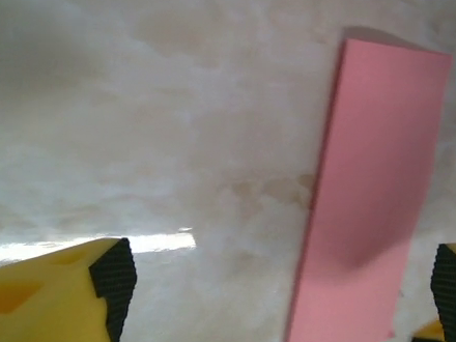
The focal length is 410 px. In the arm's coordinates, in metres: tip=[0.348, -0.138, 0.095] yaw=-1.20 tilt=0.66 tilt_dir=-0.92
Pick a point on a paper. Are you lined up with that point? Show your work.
Paper: at (375, 192)
Going straight down, the gripper lands at: (156, 154)
Offset right in the picture ≈ 0.127 m
Offset up in the picture ≈ -0.054 m
Picture right, in the arm's axes = (cos(yaw), sin(yaw)) = (cos(-1.20), sin(-1.20)) = (0.362, -0.932)
Picture up, in the arm's axes = (-sin(yaw), cos(yaw)) = (0.932, 0.362)
Move = offset right · picture right + offset up · picture up = 0.127 · (0.362, -0.932) + (-0.054) · (0.932, 0.362) = (-0.004, -0.138) m
Target = tip + move = (0.348, -0.138) + (-0.004, -0.138) = (0.344, -0.276) m
Distance to move = √((-0.004)² + (-0.138)²) = 0.138 m
Lined up (within 0.02 m)? 0.138 ≥ 0.02, so no
